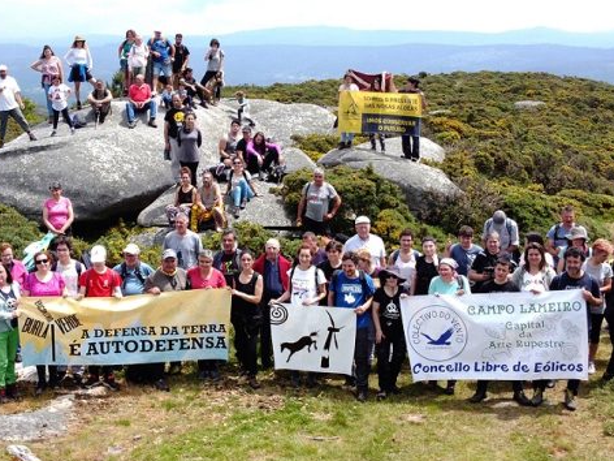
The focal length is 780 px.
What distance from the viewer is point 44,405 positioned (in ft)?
33.6

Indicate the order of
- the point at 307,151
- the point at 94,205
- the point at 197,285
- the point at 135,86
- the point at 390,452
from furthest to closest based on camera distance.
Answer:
the point at 307,151
the point at 135,86
the point at 94,205
the point at 197,285
the point at 390,452

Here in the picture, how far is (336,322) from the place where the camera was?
10899 mm

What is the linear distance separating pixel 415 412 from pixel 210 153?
13417 millimetres

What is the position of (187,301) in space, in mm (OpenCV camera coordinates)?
(-1708, 1017, 10999)

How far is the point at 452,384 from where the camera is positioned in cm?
1122

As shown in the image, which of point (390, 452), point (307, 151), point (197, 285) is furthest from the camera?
point (307, 151)

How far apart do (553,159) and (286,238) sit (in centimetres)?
1720

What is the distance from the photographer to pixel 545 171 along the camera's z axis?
98.4ft

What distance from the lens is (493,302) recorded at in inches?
427

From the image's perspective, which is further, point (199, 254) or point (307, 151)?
point (307, 151)

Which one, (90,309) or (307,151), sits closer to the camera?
(90,309)

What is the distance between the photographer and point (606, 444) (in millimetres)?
9483

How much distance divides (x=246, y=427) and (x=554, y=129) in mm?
36240

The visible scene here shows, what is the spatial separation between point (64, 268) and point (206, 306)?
7.00ft

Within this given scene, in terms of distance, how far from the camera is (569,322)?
10.8 meters

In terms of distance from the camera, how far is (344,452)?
9.14 m

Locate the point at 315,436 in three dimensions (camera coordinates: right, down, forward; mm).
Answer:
(91, 2523, 9559)

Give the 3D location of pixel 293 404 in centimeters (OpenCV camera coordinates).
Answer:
(-20, 234, 1049)

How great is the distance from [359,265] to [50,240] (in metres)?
6.78

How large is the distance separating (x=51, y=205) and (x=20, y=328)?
4.69 meters

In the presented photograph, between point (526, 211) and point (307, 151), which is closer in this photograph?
point (526, 211)

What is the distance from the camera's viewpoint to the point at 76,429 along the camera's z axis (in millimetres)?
9597
